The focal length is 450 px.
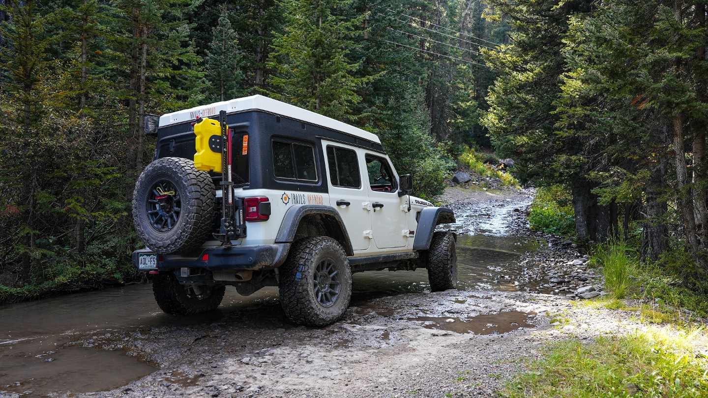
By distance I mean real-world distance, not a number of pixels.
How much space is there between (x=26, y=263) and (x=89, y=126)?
2676 mm

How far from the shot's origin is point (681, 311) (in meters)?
5.62

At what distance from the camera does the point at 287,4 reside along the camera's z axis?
14.4 m

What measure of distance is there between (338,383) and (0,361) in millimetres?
3228

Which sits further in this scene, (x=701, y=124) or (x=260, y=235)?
(x=701, y=124)

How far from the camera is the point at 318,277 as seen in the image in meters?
5.11

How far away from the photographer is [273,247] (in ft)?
15.0

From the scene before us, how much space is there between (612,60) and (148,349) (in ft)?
23.0

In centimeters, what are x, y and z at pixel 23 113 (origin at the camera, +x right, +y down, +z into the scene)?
(-581, -151, 791)

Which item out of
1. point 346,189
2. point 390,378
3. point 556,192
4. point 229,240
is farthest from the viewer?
point 556,192

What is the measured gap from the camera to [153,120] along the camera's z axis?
5523mm

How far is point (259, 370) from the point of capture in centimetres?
373

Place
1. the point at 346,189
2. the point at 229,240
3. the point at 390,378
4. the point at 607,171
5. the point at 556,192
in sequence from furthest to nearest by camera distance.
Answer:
the point at 556,192
the point at 607,171
the point at 346,189
the point at 229,240
the point at 390,378

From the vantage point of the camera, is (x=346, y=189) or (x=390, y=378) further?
(x=346, y=189)

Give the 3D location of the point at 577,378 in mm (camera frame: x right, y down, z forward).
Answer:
(1596, 1276, 3203)

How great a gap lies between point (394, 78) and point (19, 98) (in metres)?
12.9

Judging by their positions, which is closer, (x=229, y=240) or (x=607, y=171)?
(x=229, y=240)

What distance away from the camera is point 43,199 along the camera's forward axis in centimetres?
768

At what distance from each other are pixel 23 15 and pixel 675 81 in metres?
10.2

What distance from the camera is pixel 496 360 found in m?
3.74

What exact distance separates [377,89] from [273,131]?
14.0 meters

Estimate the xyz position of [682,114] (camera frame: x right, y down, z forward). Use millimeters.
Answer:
(4744, -1215, 6496)

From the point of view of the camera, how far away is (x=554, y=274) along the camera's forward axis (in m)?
9.72
